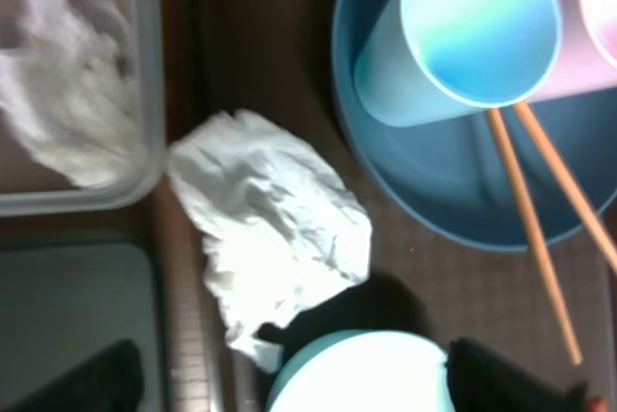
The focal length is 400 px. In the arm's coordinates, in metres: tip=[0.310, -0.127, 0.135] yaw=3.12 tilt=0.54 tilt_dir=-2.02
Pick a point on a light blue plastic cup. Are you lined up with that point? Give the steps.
Light blue plastic cup: pixel (456, 57)
Going straight down, the gripper lands at: (235, 290)
Gap right in the image: about 0.112 m
Gap up in the image: about 0.123 m
Image right, in the arm's axes = (cos(yaw), sin(yaw)) = (cos(3.12), sin(3.12)) = (-1.000, 0.022)
Image up, in the arm's axes = (-sin(yaw), cos(yaw)) = (-0.022, -1.000)
Move = gap right * image right + gap up * image up = 0.112 * (-1.000, 0.022) + 0.123 * (-0.022, -1.000) = (-0.115, -0.121) m
Goal = tip + move = (0.310, -0.127) + (-0.115, -0.121) = (0.195, -0.248) m
Length of the move = sqrt((-0.115)^2 + (-0.121)^2) = 0.167 m
Lined up (within 0.02 m)? 0.167 >= 0.02, so no
